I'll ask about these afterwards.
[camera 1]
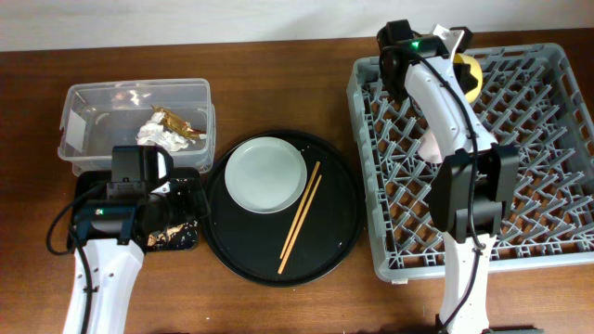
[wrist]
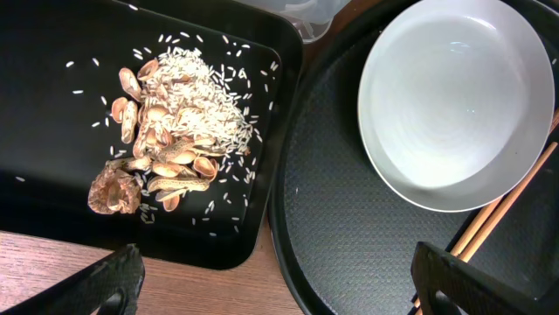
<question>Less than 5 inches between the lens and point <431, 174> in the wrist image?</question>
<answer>nope</answer>
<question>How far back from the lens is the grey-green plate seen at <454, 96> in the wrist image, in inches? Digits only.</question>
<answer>10</answer>
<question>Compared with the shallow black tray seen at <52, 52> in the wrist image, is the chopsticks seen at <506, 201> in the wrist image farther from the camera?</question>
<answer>yep</answer>
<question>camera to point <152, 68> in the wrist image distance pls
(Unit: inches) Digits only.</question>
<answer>9</answer>
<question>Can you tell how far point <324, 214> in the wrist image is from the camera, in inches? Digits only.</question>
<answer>10</answer>
